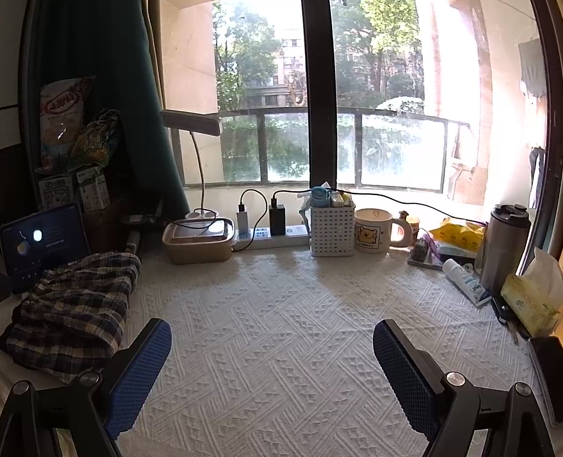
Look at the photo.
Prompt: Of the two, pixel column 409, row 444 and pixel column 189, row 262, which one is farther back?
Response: pixel column 189, row 262

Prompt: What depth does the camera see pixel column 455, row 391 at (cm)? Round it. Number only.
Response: 6

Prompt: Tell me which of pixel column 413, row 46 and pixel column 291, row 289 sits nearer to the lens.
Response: pixel column 291, row 289

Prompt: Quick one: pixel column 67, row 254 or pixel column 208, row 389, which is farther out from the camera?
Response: pixel column 67, row 254

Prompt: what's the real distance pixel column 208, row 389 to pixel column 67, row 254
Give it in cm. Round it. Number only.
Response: 50

